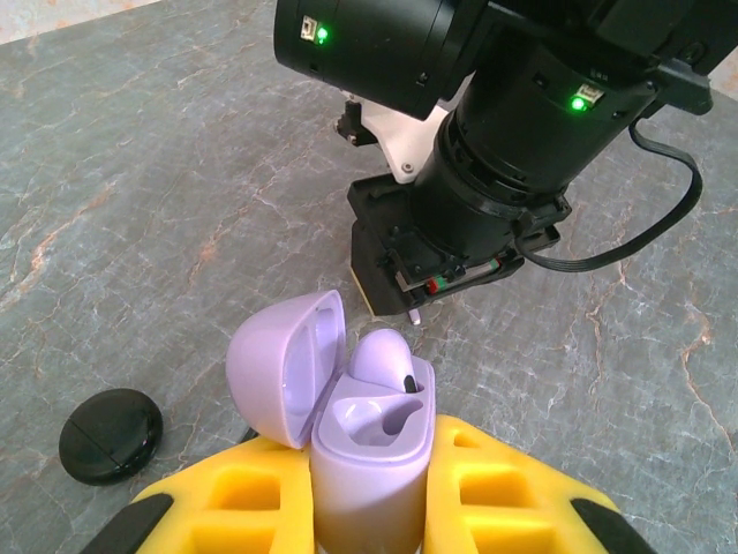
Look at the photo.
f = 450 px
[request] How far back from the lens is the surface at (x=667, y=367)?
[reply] Approx. 0.305 metres
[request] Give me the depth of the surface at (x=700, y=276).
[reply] Approx. 0.353 metres
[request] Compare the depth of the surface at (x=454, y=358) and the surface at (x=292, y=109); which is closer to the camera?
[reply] The surface at (x=454, y=358)
